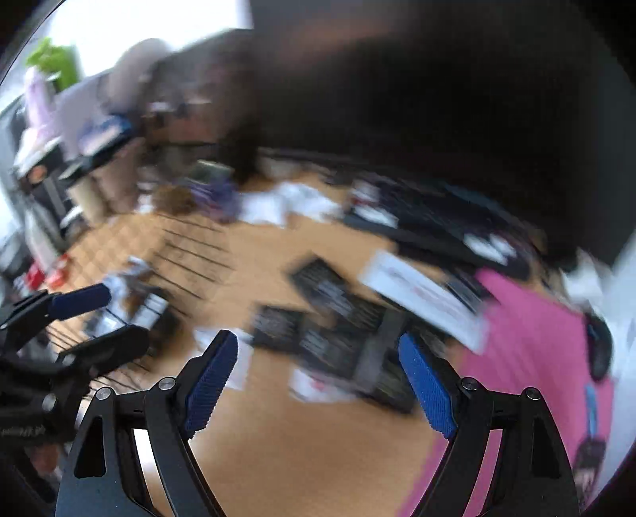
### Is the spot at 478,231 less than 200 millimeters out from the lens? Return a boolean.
False

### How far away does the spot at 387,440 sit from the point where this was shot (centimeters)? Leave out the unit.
16.3

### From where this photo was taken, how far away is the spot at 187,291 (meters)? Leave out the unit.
0.280

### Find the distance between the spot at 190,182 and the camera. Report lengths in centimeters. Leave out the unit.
33.6

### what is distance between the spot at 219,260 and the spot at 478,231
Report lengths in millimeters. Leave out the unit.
359

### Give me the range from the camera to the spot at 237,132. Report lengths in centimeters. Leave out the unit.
35.6

